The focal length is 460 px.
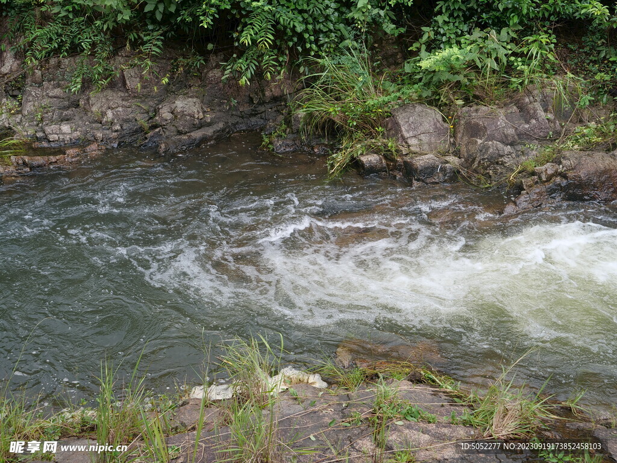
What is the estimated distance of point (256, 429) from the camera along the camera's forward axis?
233 centimetres

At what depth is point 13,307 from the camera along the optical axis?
13.2ft

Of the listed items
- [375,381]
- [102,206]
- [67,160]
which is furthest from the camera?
[67,160]

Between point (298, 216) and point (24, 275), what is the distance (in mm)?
2885

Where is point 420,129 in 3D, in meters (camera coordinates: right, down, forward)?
(1.56, -1.42, 6.35)

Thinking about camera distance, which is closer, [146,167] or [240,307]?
[240,307]

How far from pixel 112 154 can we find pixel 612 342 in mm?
6575

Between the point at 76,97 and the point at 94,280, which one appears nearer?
the point at 94,280

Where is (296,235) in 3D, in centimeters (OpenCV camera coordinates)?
(-14, 4, 516)

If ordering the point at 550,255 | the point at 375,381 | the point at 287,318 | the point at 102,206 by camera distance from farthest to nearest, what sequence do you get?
the point at 102,206, the point at 550,255, the point at 287,318, the point at 375,381

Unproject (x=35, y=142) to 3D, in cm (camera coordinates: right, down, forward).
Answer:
(-420, -137, 704)

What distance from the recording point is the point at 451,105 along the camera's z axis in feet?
21.5

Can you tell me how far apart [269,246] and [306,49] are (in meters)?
3.72

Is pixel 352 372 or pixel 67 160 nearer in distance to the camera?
pixel 352 372

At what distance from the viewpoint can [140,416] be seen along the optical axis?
9.01ft

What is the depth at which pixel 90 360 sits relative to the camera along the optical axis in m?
3.57

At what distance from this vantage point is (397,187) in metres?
6.02

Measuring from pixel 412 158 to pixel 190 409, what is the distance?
4385 mm

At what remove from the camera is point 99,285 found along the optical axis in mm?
4328

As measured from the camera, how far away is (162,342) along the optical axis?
3.75 metres

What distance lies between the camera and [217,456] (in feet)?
7.74

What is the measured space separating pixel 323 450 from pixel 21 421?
1709mm

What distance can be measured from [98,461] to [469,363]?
2581 mm
